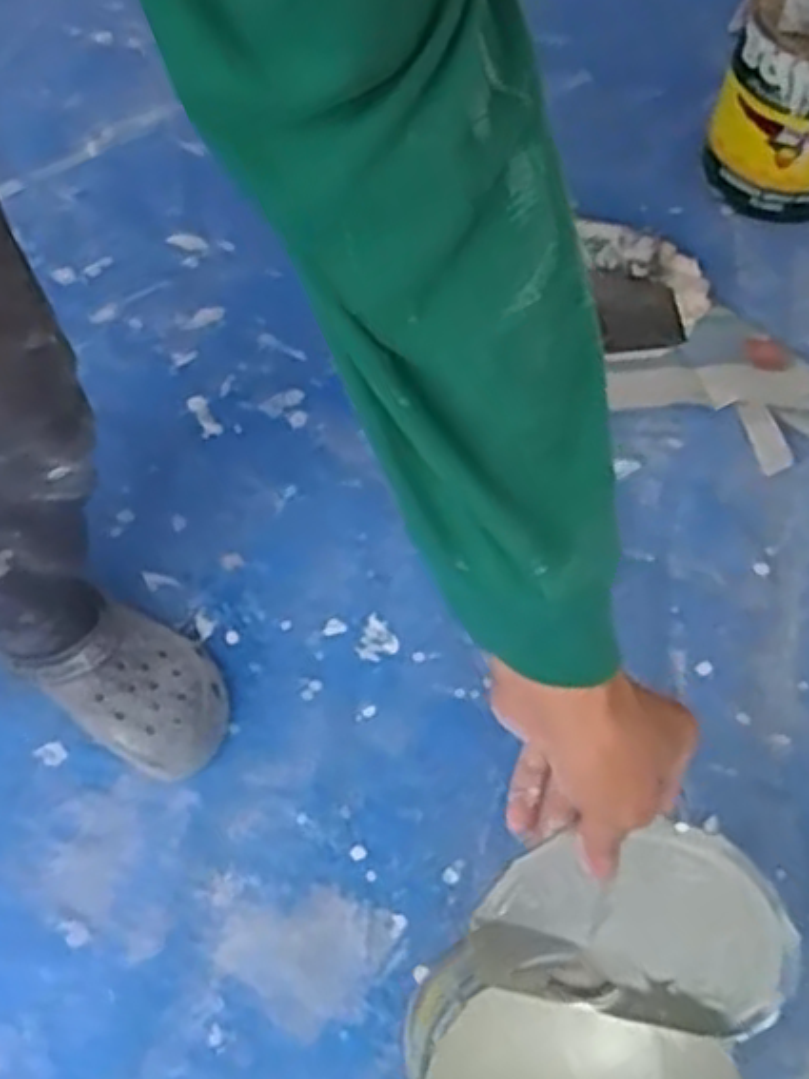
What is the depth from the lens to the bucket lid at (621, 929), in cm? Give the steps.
Opposite edges: (512, 862), (796, 985)
True size parallel to the image plane ≈ 15.1 cm
Apparent size = √((796 - 512)² + (985 - 862)²) = 309 px
Focal length ≈ 1180 px
Distance = focal length × true size / apparent size = 1180 × 15.1 / 309 = 57.7 cm
